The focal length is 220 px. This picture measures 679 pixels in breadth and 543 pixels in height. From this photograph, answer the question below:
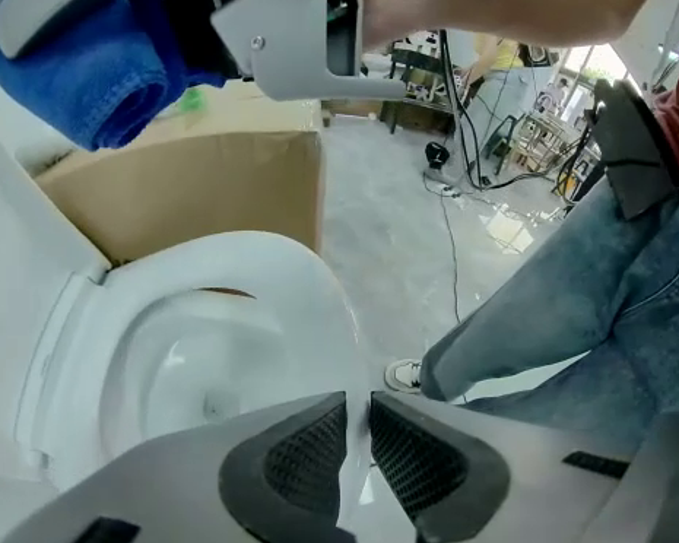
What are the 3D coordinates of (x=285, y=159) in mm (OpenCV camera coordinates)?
(-73, -151, 278)

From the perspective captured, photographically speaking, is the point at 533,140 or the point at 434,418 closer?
the point at 434,418

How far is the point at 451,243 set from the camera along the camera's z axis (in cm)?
123.7

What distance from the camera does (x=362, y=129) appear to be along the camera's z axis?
7.320 ft

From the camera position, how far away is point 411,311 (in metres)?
0.930

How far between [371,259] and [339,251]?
0.542ft

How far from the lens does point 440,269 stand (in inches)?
43.15

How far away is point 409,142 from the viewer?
2171 millimetres

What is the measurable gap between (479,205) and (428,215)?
23.63 inches

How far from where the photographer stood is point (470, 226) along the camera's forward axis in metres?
1.362

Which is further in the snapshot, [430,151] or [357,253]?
[430,151]

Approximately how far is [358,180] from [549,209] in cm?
220.1

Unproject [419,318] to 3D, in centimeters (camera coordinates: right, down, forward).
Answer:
(35.2, 20.8, 91.1)

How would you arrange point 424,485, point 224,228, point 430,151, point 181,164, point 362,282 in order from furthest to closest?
point 430,151 > point 362,282 > point 224,228 > point 181,164 > point 424,485

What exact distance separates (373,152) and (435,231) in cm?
105.4

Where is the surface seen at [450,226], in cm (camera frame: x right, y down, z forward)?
(72.0, -30.0, 132.5)

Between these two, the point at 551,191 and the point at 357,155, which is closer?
the point at 357,155

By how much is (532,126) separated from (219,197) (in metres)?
3.429

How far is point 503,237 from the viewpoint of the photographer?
1345 millimetres

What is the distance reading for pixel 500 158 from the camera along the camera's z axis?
6.723ft

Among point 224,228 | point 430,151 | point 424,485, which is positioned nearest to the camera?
point 424,485

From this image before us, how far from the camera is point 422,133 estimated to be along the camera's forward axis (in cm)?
244.8

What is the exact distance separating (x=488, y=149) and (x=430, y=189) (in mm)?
1333
